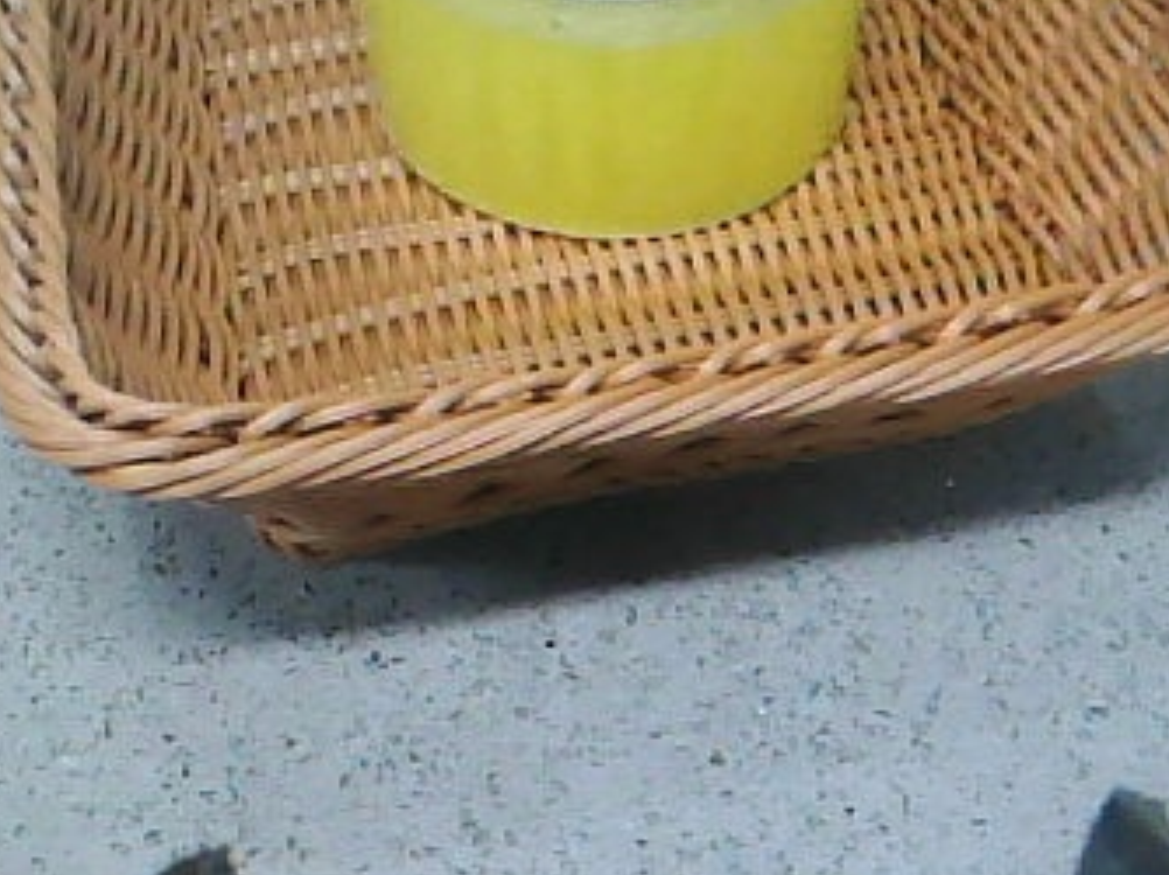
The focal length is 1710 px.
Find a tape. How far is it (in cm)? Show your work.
Pixel: (568, 106)
Edge pixels: (369, 40), (855, 40)
Apparent size = 855 − 369 = 486 px
True size ≈ 10.2 cm
Depth = focal length × true size / apparent size = 1710 × 10.2 / 486 = 35.9 cm
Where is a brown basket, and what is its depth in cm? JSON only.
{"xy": [1090, 173], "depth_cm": 36.6}
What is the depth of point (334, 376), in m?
0.350
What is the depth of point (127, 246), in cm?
32.4
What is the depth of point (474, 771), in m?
0.312
